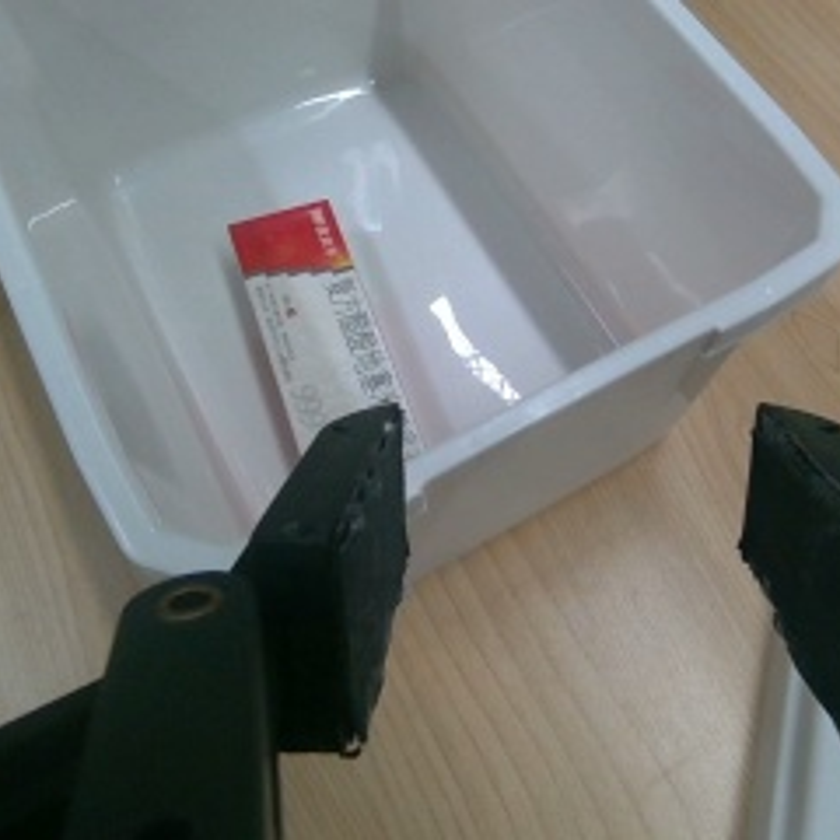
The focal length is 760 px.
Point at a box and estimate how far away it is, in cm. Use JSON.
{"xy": [323, 323], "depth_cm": 27.2}
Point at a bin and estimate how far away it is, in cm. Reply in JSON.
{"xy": [803, 225], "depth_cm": 18.9}
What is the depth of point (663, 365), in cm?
16.8
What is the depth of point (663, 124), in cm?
22.5
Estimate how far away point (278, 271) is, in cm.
28.0
